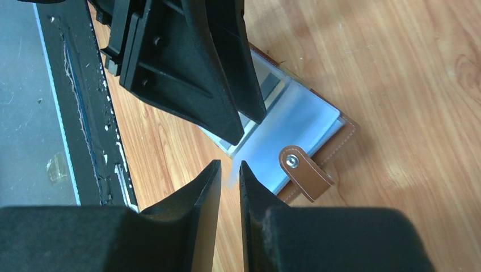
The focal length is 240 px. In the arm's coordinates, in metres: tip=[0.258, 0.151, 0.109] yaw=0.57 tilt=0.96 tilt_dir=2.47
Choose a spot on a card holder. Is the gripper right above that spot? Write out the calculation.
Card holder: pixel (309, 182)
Going straight down, the gripper lands at: (265, 158)
Error right in the image ≈ 0.041 m
Error up in the image ≈ -0.014 m
Image right, in the arm's axes = (cos(yaw), sin(yaw)) = (cos(0.57), sin(0.57)) = (0.842, 0.540)
Image up, in the arm's axes = (-sin(yaw), cos(yaw)) = (-0.540, 0.842)
Move = error right × image right + error up × image up = 0.041 × (0.842, 0.540) + (-0.014) × (-0.540, 0.842) = (0.042, 0.010) m
Goal = tip + move = (0.258, 0.151) + (0.042, 0.010) = (0.300, 0.161) m
Distance to move = √(0.042² + 0.010²) = 0.043 m
Lined up (within 0.02 m)? 0.043 ≥ 0.02, so no
